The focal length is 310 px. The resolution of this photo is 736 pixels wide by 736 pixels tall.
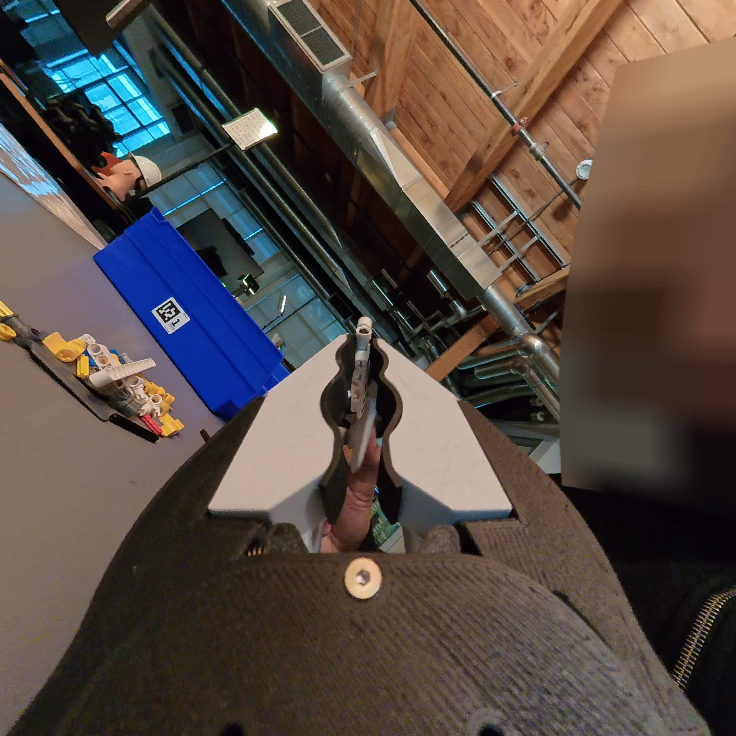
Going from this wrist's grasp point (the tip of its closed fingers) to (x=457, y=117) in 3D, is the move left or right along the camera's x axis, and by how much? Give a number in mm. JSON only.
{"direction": "right", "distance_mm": 812}

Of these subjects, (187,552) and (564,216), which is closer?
(187,552)

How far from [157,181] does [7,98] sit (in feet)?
2.326

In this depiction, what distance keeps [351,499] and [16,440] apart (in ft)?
0.616

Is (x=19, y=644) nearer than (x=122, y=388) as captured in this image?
Yes

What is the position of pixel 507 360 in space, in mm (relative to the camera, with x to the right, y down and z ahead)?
(1335, -68, 2959)

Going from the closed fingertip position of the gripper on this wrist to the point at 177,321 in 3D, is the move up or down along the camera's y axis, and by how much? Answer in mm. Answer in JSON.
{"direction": "up", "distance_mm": 41}

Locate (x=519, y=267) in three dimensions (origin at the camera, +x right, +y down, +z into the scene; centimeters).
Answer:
(161.4, -107.0, 329.6)

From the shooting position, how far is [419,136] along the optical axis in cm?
324.1

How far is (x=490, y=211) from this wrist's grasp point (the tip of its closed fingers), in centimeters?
360.8

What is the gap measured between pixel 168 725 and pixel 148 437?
182 millimetres

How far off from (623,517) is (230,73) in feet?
21.597

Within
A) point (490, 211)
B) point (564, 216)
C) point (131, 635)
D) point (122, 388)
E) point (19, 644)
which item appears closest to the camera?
point (131, 635)

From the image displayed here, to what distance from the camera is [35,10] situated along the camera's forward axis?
4.793m

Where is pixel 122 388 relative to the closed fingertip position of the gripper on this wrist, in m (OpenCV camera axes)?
(-0.152, 0.027, 0.038)

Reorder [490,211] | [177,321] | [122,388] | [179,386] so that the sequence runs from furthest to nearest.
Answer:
[490,211]
[177,321]
[179,386]
[122,388]

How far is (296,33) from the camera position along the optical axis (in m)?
2.476

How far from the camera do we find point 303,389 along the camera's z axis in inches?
3.86

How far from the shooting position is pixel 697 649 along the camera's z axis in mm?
168

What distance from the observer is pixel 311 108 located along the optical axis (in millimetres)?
2905

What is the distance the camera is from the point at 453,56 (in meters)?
2.524

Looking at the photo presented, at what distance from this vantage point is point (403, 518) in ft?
0.248

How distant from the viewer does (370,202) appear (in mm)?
4173

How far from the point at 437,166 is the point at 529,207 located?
1095 mm

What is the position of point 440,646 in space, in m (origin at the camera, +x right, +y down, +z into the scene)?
(0.010, 0.039, 0.043)

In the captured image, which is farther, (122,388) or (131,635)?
(122,388)

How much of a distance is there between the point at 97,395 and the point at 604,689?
22.6cm
